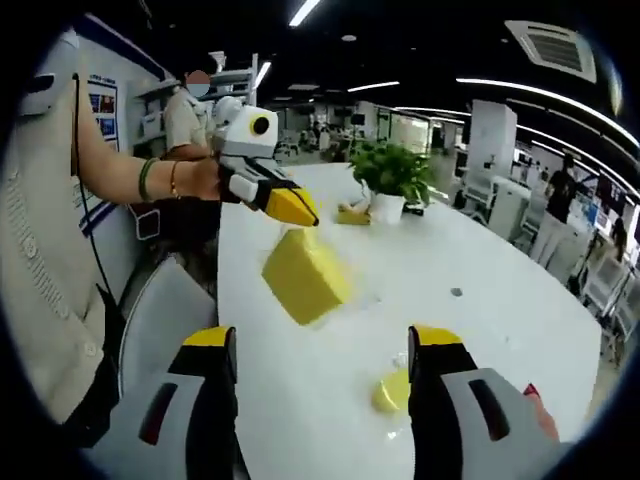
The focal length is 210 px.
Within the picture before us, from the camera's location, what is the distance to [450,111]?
154.92 inches

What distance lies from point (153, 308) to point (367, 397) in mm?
405

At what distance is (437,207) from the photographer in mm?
1056

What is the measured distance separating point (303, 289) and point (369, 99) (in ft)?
20.520

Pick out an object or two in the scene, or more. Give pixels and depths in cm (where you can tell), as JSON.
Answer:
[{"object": "person", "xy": [50, 250]}, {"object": "smaller yellow block", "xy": [391, 392], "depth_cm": 25.7}, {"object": "large yellow silicone block", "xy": [306, 275], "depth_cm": 19.9}, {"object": "potted plant", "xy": [391, 179], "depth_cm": 69.0}, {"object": "grey chair", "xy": [160, 320], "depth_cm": 27.2}, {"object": "white table", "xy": [480, 250], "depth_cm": 67.8}]

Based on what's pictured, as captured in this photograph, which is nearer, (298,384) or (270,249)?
(298,384)

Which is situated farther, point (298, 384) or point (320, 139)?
point (320, 139)

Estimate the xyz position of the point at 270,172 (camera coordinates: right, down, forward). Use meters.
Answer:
(-0.059, -0.076, 0.233)

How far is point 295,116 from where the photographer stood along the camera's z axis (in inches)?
209.00

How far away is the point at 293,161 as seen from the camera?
5579mm

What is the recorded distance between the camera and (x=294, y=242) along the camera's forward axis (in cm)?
20.1

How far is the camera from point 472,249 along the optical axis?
2.249 ft

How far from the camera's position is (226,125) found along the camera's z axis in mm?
210

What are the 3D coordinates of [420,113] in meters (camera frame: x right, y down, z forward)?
(2.723, -3.410, 4.618)

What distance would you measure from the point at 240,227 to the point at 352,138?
221.28 inches

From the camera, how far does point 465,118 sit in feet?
12.319

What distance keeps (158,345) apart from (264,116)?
38.5 centimetres

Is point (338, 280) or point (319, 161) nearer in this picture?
point (338, 280)
